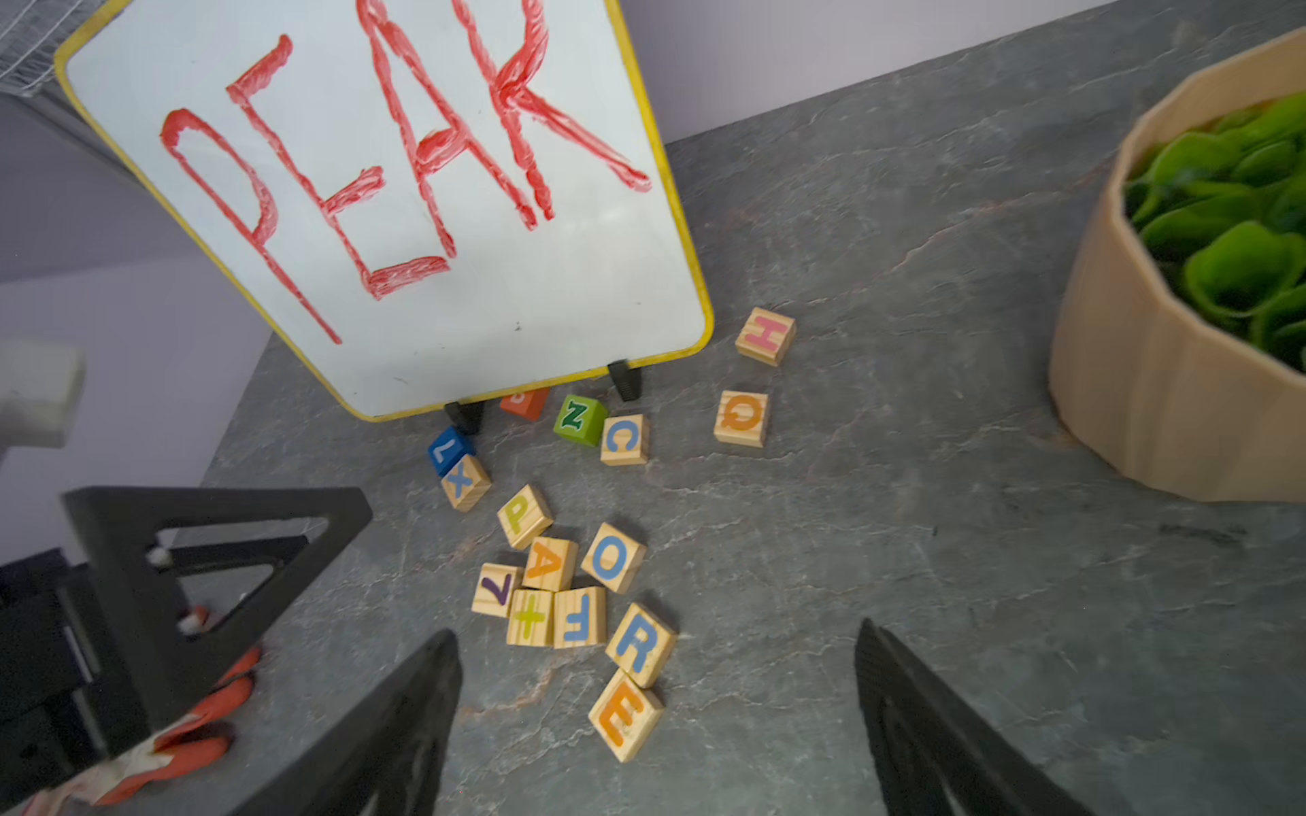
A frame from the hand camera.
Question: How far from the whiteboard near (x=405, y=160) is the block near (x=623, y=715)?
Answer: 12.5 inches

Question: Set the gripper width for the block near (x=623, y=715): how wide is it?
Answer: 1.3 inches

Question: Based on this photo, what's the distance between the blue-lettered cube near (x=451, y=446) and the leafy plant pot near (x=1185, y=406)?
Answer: 16.3 inches

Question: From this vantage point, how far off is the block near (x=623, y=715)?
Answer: 9.7 inches

